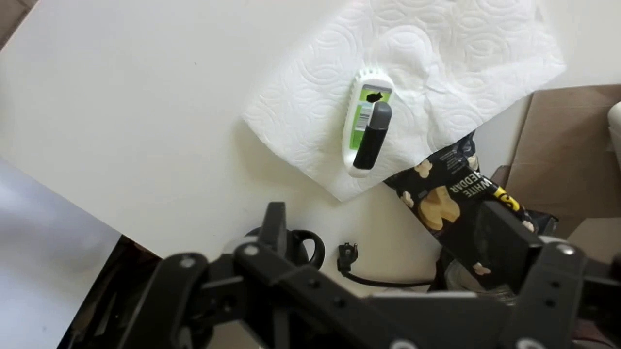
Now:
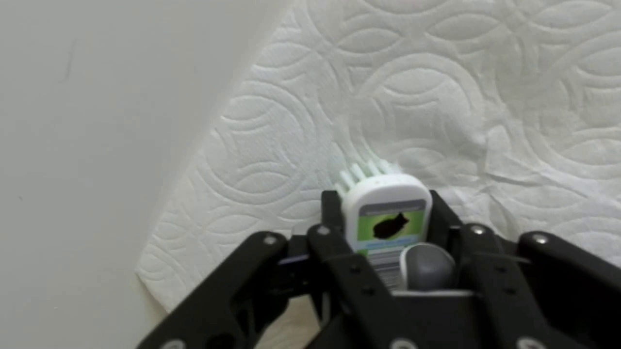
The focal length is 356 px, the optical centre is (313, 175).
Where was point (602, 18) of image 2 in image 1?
[484, 26]
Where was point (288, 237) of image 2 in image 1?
[332, 103]
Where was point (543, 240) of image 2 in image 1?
on the gripper
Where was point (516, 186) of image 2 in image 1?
[436, 92]
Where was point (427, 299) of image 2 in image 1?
on the gripper
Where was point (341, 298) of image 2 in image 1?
on the gripper
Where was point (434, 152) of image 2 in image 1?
[407, 72]
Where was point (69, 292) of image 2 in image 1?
[202, 119]
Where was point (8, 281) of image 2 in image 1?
[168, 108]
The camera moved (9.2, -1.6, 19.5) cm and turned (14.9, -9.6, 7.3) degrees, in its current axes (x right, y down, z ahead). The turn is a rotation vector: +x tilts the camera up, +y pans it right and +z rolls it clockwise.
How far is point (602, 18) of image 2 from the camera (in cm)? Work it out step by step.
In image 1: (484, 26)
Lens distortion: small
Without the rotation = (484, 26) rotated by (-14.9, 9.6, -7.3) degrees = (531, 94)
Shift in y = 94 - 18 = 76 px
Pixels from centre = 94 - 175 = -81 px
Depth = (focal length * move down - pixels from centre * move ahead) / shift = (356 * (-1.6) - (-81) * 19.5) / 76 = (-569.6 - (-1579.5)) / 76 = 1009.9 / 76 = 13.3 cm
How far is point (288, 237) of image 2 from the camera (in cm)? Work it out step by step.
In image 1: (332, 103)
Lens distortion: small
Without the rotation = (332, 103) rotated by (-14.9, 9.6, -7.3) degrees = (389, 190)
Shift in x = 389 - 288 = 101 px
Pixels from centre = 389 - 313 = 76 px
Depth = (focal length * move right - pixels from centre * move ahead) / shift = (356 * 9.2 - 76 * 19.5) / 101 = (3275.2 - 1482) / 101 = 1793.2 / 101 = 17.8 cm
